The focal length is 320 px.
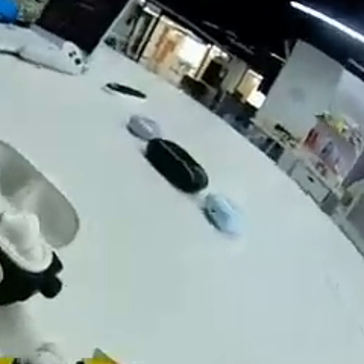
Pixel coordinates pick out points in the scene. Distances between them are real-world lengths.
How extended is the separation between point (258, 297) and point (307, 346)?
75 mm

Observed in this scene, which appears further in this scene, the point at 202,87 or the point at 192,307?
the point at 202,87

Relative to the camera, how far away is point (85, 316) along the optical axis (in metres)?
0.15

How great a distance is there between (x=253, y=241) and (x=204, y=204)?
0.260 ft

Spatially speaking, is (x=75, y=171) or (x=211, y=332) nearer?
(x=211, y=332)

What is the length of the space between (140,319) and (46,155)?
170mm

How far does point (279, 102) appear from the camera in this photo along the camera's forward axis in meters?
4.87

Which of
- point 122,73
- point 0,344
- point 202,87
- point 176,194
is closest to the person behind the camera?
point 0,344

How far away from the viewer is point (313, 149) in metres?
3.60

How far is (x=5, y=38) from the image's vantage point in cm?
55.0

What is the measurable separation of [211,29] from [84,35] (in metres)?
5.44

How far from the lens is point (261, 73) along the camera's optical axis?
17.674 feet

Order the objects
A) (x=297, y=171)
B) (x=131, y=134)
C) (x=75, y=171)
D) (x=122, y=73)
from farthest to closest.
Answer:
1. (x=297, y=171)
2. (x=122, y=73)
3. (x=131, y=134)
4. (x=75, y=171)

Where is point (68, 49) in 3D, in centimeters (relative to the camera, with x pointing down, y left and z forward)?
(-26.6, 20.2, 56.7)

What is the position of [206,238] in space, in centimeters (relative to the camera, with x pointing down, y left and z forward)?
(5.4, -2.6, 31.3)

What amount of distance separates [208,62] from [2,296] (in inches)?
239.98

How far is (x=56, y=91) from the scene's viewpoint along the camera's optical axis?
0.44 m

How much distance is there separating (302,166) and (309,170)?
8.9 centimetres

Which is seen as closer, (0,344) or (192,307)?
(0,344)

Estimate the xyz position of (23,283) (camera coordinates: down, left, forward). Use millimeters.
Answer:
(39, 59, 107)

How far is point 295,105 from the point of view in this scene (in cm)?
471.8

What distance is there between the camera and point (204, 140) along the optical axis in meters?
0.71

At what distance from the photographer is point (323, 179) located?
292.7 centimetres
